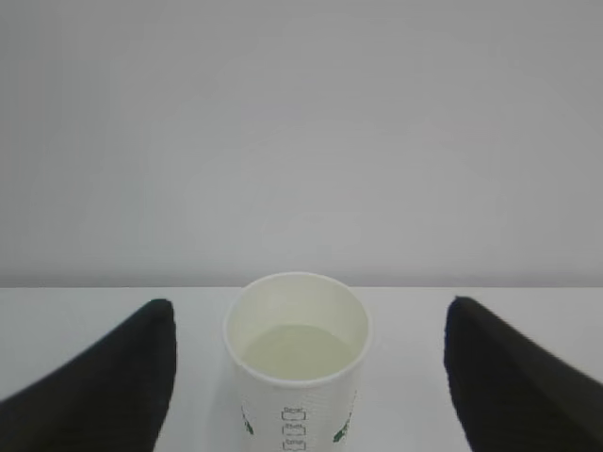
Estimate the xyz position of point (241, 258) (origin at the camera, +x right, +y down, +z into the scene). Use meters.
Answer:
(-0.063, 0.050, 0.484)

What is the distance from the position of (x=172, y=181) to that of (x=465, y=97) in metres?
0.27

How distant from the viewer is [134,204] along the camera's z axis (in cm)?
44.7

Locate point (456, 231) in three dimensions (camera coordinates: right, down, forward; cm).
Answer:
(15.7, 2.1, 47.2)

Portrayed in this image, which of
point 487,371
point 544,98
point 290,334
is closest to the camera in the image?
point 487,371

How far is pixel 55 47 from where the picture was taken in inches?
14.50

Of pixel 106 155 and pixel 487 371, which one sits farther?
pixel 106 155

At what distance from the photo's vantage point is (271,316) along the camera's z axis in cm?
29.2

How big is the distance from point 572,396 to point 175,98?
1.225ft

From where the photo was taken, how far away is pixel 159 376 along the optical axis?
9.7cm

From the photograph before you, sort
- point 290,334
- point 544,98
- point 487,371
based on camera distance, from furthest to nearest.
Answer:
point 544,98
point 290,334
point 487,371

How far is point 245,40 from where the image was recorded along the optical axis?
1.209 feet

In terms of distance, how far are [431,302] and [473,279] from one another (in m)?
0.08

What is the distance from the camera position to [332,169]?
0.43 meters

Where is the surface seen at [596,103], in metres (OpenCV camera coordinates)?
(0.255, -0.093, 0.403)

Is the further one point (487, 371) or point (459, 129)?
point (459, 129)

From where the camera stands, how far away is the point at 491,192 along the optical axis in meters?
0.45

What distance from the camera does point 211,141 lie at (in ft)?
1.36

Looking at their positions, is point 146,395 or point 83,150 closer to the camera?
point 146,395

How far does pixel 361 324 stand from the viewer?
0.26 metres

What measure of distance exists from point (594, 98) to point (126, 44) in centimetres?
39.2

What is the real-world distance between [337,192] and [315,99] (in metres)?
0.10

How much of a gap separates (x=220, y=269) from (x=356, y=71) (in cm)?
24.6
